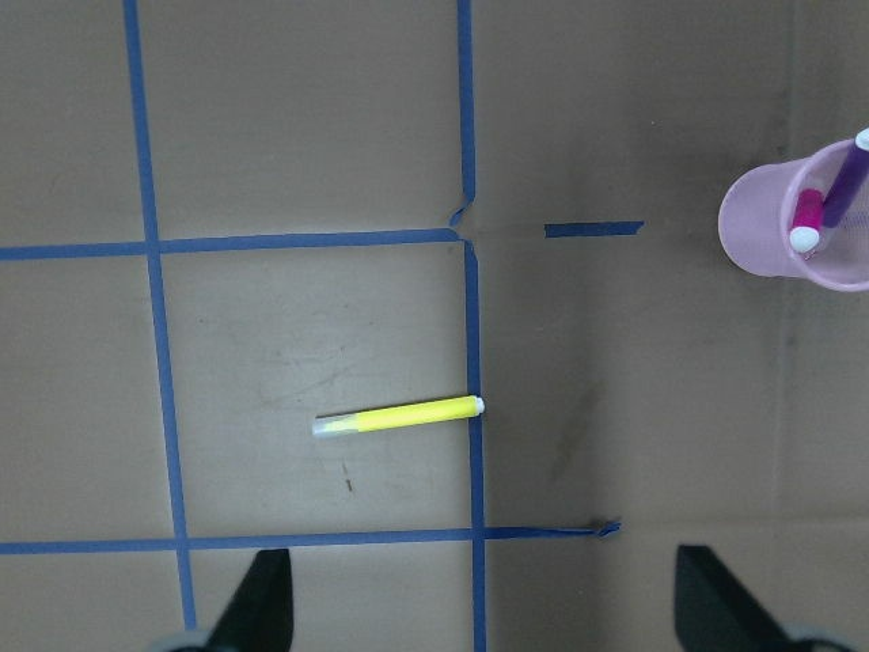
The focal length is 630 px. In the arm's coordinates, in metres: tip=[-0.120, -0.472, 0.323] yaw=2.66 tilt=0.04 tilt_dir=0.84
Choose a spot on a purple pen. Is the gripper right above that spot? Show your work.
Purple pen: pixel (843, 186)
Spot straight below the gripper: (458, 343)
Offset right in the image ≈ 0.236 m
Offset up in the image ≈ 0.109 m
Image right, in the arm's axes = (cos(yaw), sin(yaw)) = (cos(2.66), sin(2.66)) = (-0.886, 0.463)
Image up, in the arm's axes = (-sin(yaw), cos(yaw)) = (-0.463, -0.886)
Move = offset right × image right + offset up × image up = 0.236 × (-0.886, 0.463) + 0.109 × (-0.463, -0.886) = (-0.260, 0.013) m
Target = tip + move = (-0.120, -0.472) + (-0.260, 0.013) = (-0.380, -0.459) m
Distance to move = √((-0.260)² + 0.013²) = 0.260 m
Lined up (within 0.02 m)? 0.260 ≥ 0.02, so no
